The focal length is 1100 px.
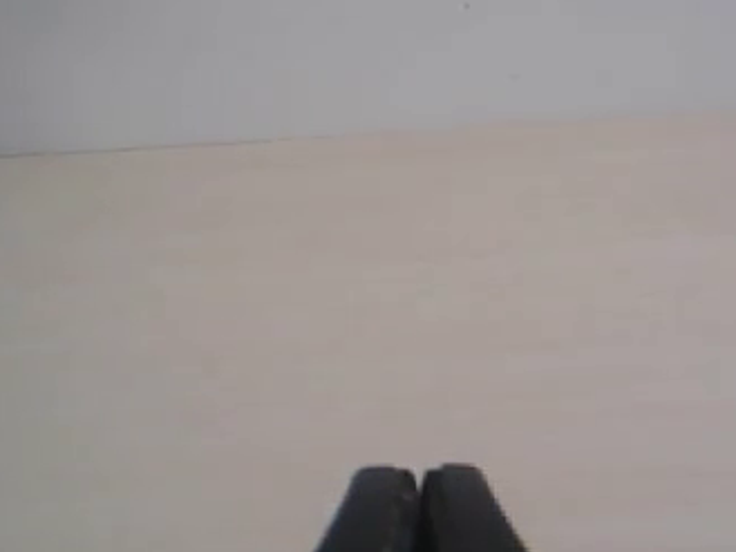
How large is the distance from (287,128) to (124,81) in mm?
103

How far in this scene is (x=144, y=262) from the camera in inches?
22.34

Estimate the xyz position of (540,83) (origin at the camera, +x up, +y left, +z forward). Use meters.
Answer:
(0.122, -0.109, 0.692)

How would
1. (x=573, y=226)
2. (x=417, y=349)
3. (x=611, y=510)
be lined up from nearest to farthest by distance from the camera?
(x=611, y=510) < (x=417, y=349) < (x=573, y=226)

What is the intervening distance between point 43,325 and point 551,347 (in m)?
0.23

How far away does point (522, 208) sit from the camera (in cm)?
60.0

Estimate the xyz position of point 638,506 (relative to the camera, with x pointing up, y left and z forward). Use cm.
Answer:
(-8.3, -9.8, 39.9)

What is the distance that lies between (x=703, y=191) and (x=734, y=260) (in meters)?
0.08

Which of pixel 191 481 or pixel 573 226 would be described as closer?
pixel 191 481

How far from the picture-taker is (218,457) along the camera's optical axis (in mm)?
433

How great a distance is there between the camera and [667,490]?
0.41 metres

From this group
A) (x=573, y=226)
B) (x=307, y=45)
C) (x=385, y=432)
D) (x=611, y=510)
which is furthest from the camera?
(x=307, y=45)

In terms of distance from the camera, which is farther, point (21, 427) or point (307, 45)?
point (307, 45)

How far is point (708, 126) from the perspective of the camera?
684 mm

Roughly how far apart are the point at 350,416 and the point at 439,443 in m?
0.04

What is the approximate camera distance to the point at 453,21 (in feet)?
2.18

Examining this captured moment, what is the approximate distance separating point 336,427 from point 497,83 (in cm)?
32.0

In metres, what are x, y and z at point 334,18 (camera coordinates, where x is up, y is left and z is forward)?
(0.155, 0.020, 0.659)

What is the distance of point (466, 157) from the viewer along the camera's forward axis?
659 mm

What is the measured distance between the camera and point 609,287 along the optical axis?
52.7cm

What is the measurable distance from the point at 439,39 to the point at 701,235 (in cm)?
20.7

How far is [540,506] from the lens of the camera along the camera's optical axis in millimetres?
401
